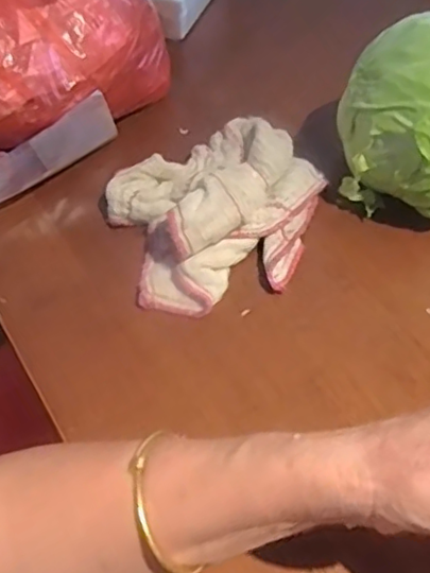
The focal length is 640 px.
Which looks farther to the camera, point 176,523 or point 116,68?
point 116,68

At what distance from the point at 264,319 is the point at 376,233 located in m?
0.113

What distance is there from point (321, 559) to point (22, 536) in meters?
0.150

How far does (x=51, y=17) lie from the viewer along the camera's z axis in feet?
1.472

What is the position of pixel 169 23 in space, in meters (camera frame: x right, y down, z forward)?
(-0.044, -0.256, 0.598)

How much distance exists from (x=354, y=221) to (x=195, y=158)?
0.430 feet

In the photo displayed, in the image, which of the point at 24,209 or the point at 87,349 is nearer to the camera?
the point at 87,349

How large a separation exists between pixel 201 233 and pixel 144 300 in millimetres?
59

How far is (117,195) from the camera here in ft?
1.542

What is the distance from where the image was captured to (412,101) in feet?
1.334

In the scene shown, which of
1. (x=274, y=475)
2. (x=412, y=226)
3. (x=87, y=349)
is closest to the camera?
(x=274, y=475)

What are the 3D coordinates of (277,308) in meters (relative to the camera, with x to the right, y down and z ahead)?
(0.042, 0.013, 0.435)

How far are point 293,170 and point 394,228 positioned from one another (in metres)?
0.086

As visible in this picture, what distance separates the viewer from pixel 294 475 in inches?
10.45

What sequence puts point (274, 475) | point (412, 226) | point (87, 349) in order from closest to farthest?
point (274, 475), point (87, 349), point (412, 226)

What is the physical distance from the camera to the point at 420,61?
0.401 meters

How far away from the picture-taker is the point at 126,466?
303mm

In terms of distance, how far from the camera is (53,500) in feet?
1.008

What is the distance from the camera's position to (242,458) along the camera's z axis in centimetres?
28.0

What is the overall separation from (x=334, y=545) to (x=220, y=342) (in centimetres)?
13.6

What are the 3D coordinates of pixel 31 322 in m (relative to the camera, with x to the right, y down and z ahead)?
(-0.123, 0.022, 0.434)

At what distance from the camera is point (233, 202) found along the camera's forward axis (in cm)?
43.7

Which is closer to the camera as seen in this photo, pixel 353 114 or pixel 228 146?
pixel 353 114
